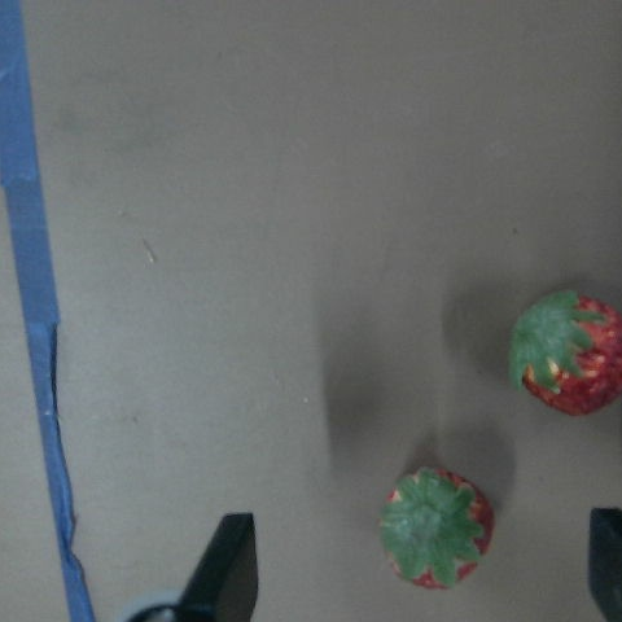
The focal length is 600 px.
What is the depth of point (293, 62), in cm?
15.7
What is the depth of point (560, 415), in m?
0.18
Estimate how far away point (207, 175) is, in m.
0.16
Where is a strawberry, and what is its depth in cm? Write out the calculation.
Pixel: (574, 355)
Edges: (545, 401), (604, 305)
Size in the image = √((604 - 545)² + (401 - 305)²) = 113 px
Actual size ≈ 2.9 cm
Depth = focal length × actual size / size in the image = 600 × 2.9 / 113 = 15.4 cm
